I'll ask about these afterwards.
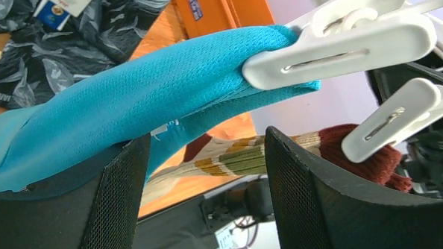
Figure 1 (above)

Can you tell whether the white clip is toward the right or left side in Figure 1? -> right
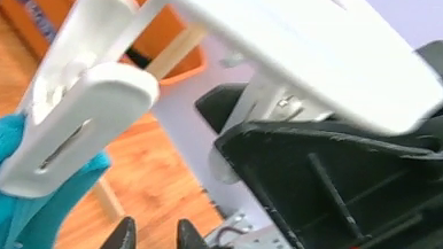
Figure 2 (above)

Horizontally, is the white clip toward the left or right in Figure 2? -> left
